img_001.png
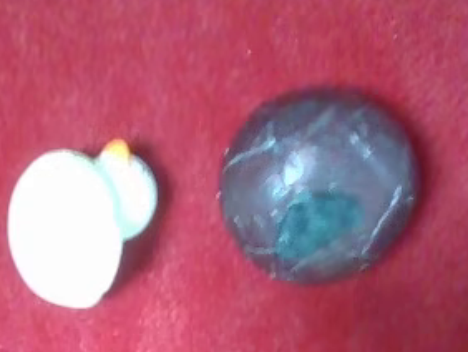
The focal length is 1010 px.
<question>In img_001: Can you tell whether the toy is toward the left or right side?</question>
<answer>right</answer>
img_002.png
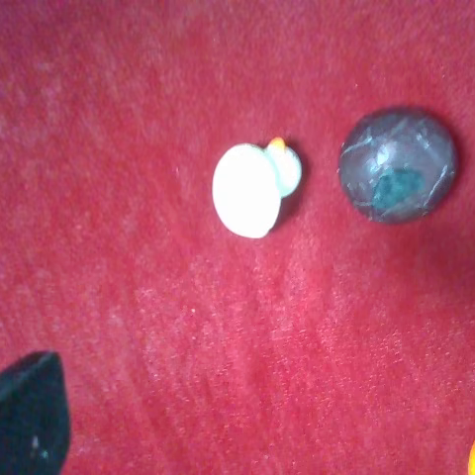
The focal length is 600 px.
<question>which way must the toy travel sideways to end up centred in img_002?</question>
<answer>left</answer>
